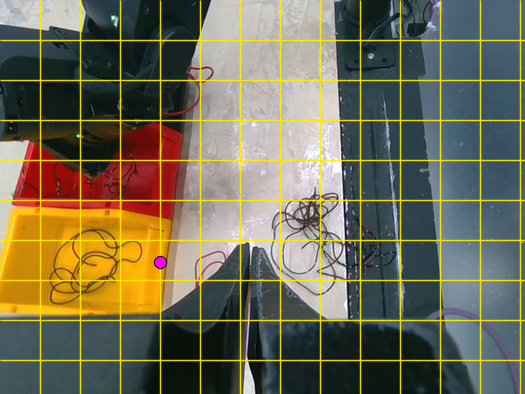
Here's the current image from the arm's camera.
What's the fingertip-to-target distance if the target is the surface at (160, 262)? 11.0 inches
